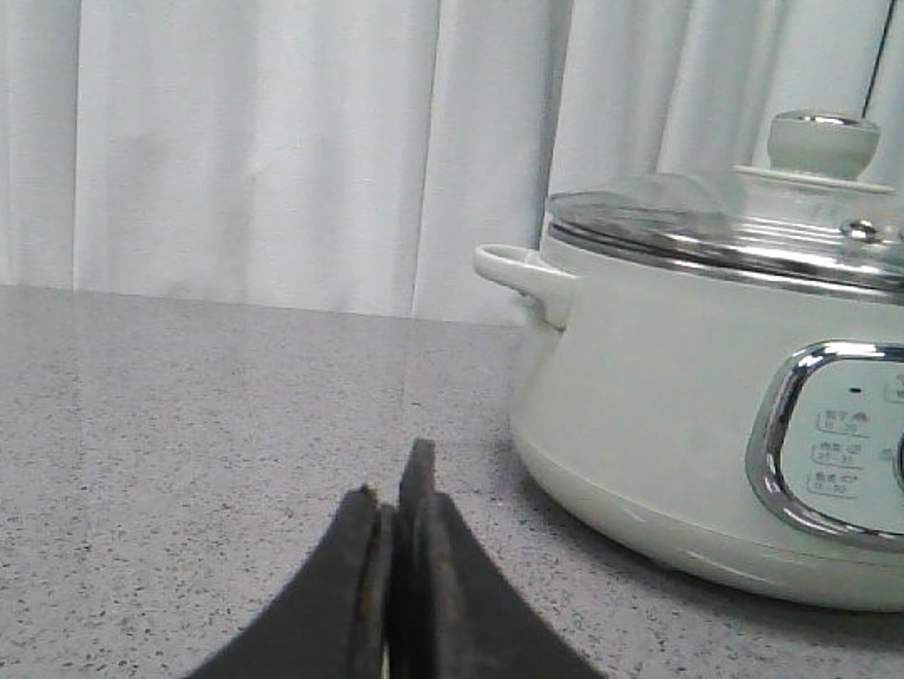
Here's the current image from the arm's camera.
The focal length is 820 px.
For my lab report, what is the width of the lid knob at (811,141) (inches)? Looks like 1.0 in.
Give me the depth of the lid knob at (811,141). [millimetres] Approximately 367 mm.
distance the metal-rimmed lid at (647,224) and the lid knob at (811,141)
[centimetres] My estimate is 9.9 cm.
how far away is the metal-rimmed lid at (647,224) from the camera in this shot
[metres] It's about 0.332 m away.
